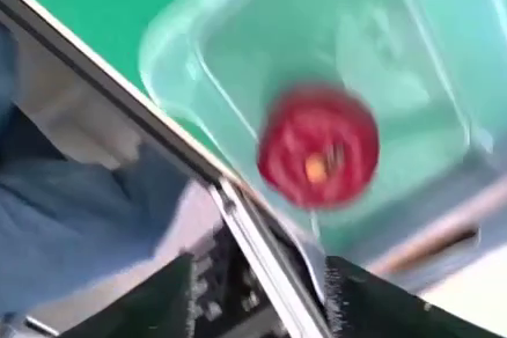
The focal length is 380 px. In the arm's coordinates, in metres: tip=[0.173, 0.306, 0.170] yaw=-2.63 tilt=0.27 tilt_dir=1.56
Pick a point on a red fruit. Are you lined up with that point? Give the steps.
Red fruit: at (317, 147)
Going straight down, the gripper lands at: (275, 142)
Gap right in the picture ~ 0.019 m
Gap up in the picture ~ 0.002 m
Picture right, in the arm's axes = (cos(yaw), sin(yaw)) = (cos(-2.63), sin(-2.63)) = (-0.872, -0.490)
Picture up, in the arm's axes = (-sin(yaw), cos(yaw)) = (0.490, -0.872)
Move = gap right * picture right + gap up * picture up = 0.019 * (-0.872, -0.490) + 0.002 * (0.490, -0.872) = (-0.016, -0.011) m
Goal = tip + move = (0.173, 0.306) + (-0.016, -0.011) = (0.157, 0.295) m
Length of the move = sqrt((-0.016)**2 + (-0.011)**2) = 0.019 m
Lined up (within 0.02 m)? 0.019 < 0.02, so yes
